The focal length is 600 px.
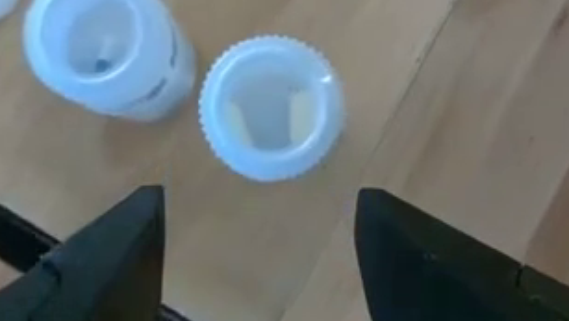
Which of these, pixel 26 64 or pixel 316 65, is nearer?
pixel 316 65

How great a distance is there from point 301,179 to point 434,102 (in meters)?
0.173

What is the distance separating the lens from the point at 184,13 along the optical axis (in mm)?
190

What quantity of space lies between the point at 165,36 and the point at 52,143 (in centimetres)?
7.2

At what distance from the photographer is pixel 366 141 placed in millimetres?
192

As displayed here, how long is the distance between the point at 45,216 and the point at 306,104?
10.6 centimetres

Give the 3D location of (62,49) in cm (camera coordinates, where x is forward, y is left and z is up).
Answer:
(12.9, 5.0, 2.5)

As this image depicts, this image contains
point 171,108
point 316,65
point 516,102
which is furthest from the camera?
point 516,102

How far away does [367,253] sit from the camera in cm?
10.2

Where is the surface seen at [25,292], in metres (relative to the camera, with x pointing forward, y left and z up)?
(0.065, 0.029, -0.015)

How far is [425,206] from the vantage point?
1.123ft

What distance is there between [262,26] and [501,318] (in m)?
0.140

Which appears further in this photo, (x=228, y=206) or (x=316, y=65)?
(x=228, y=206)

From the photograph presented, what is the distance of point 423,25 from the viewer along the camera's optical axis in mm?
193

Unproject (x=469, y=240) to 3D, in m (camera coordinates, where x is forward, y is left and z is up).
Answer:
(0.088, -0.025, -0.011)

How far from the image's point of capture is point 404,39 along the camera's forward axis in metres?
0.192

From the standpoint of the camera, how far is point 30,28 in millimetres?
128

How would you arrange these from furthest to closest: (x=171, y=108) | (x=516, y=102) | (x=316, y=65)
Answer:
1. (x=516, y=102)
2. (x=171, y=108)
3. (x=316, y=65)

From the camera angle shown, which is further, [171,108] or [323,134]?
[171,108]

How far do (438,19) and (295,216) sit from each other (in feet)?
0.251

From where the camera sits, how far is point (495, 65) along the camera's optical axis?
34.2 centimetres

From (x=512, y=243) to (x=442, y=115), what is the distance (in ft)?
0.256

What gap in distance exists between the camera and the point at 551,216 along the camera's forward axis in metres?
0.343
